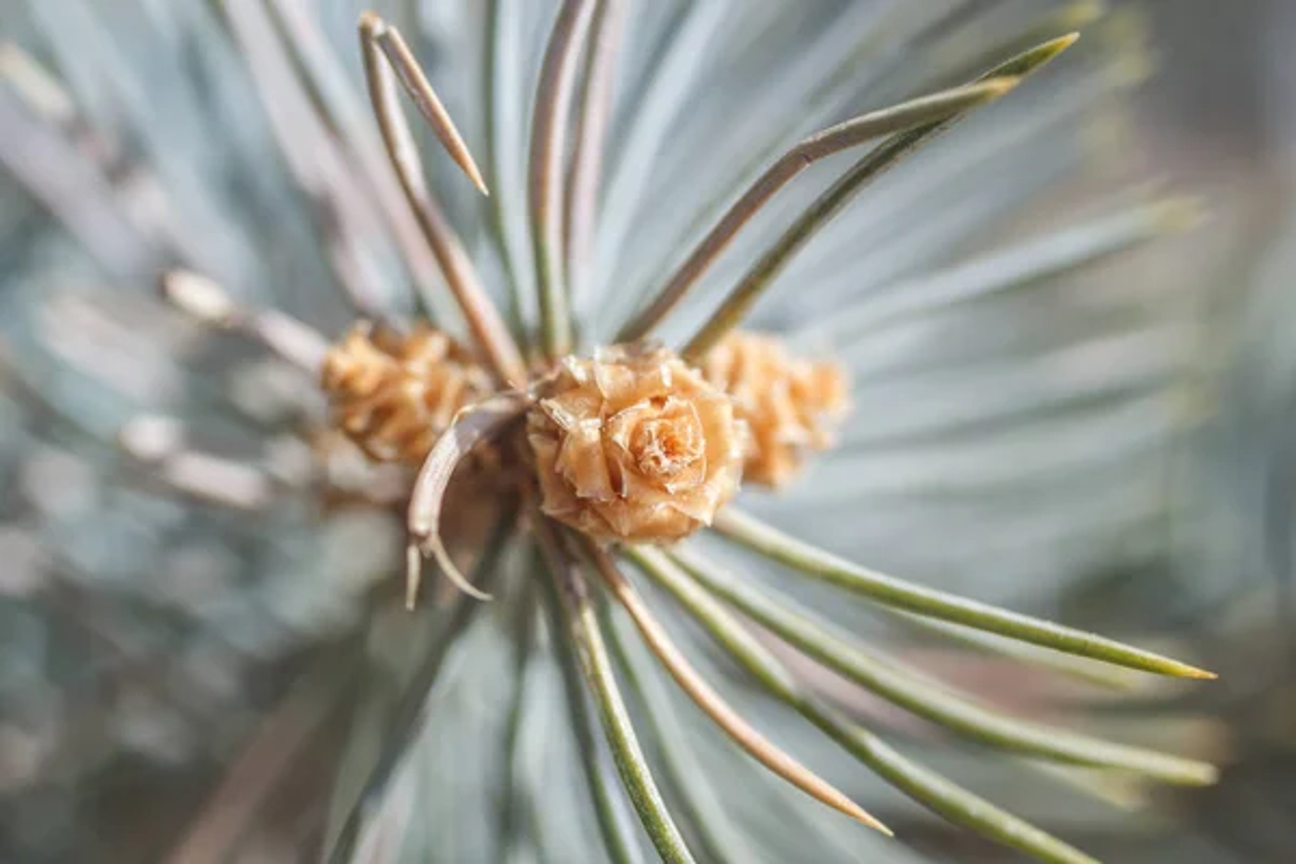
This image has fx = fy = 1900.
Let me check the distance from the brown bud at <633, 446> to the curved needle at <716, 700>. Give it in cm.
About 1.1 cm apart.
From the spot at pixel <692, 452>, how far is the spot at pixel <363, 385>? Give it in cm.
About 1.6 cm.
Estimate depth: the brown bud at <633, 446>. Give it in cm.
7.6 cm from the camera.
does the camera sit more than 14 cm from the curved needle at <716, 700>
Nope.
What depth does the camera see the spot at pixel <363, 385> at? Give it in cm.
About 8.4 cm.
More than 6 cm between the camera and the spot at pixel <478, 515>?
Yep.
